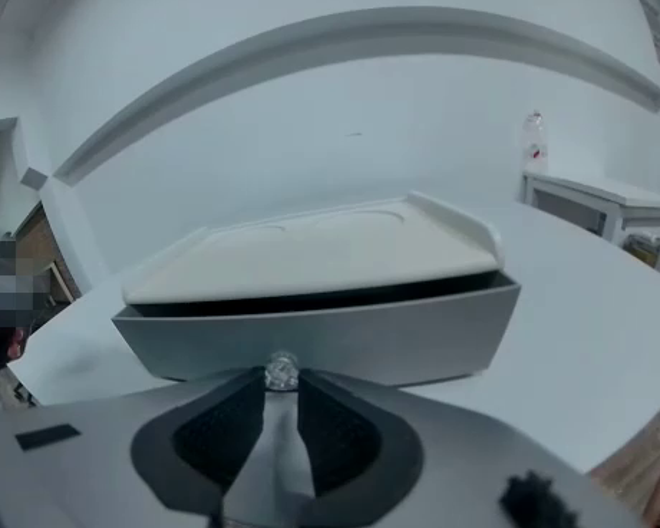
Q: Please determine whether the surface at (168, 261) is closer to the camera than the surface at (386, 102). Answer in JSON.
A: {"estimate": true}
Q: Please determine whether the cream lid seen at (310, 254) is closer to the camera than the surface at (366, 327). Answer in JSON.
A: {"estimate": false}
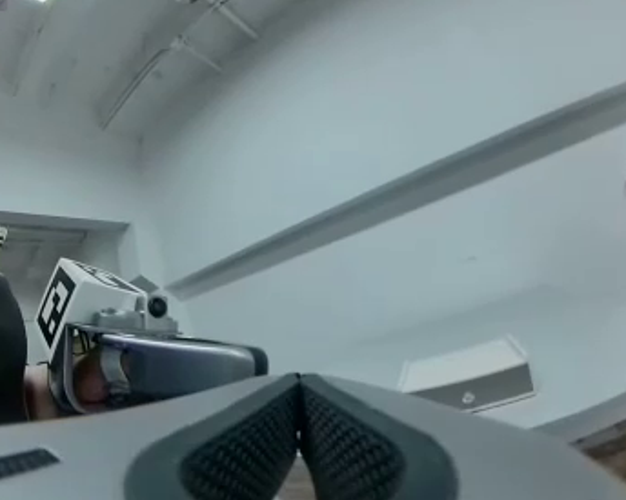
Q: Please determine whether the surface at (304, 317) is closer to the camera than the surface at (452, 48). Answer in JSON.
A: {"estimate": false}
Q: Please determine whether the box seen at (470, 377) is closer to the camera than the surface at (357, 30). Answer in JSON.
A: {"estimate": true}
